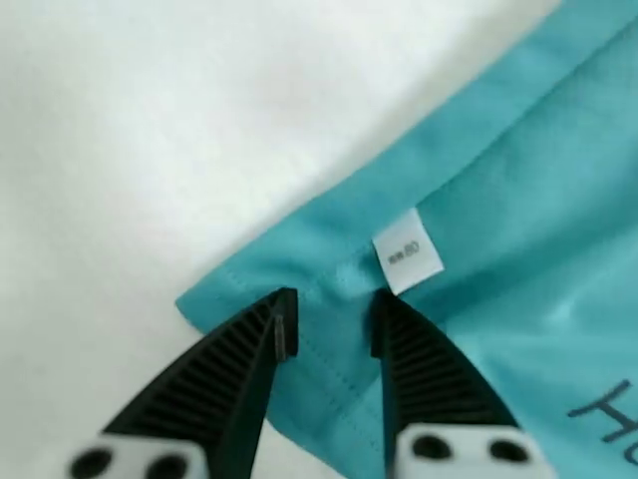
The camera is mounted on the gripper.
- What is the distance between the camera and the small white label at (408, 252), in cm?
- 12.6cm
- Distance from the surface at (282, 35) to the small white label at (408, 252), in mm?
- 65mm
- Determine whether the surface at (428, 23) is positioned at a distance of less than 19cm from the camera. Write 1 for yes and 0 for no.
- 1
